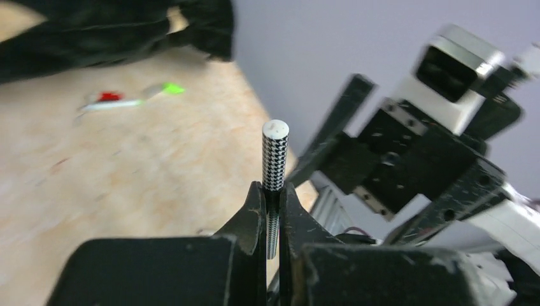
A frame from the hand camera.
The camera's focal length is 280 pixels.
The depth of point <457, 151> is 20.2 cm.
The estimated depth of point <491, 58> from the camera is 17.5 cm.
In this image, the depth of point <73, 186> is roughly 30.3 cm.
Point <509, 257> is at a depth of 41.8 cm.
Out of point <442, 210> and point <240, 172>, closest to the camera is point <442, 210>.
